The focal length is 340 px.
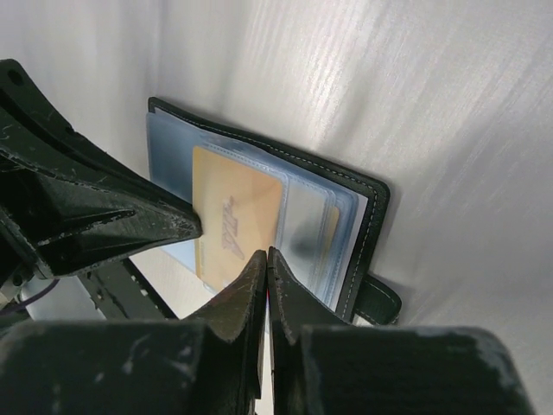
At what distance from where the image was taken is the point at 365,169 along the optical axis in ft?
0.414

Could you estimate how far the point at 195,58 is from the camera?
0.171 m

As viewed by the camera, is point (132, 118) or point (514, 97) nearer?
point (514, 97)

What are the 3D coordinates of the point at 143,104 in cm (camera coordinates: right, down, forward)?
(-8.5, -6.8, 21.6)

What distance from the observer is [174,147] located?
19.1cm

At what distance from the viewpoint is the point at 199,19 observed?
0.162m

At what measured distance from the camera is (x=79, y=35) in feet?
0.815

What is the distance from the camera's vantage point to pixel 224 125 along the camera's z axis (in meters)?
0.169

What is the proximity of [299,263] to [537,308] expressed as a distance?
0.281ft

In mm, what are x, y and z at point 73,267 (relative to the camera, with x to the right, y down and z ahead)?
(-110, 31, 181)

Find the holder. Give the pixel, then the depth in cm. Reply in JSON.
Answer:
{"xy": [367, 229], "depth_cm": 12.8}

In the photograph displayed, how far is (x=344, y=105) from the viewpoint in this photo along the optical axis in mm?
124

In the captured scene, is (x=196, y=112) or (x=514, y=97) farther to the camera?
(x=196, y=112)

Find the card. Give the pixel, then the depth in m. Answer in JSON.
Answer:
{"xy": [238, 220], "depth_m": 0.168}

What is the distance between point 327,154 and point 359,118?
0.063ft

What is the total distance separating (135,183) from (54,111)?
0.178 ft

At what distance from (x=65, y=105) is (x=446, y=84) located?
32.4cm

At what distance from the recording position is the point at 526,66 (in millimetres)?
87

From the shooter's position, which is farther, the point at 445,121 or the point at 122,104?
the point at 122,104
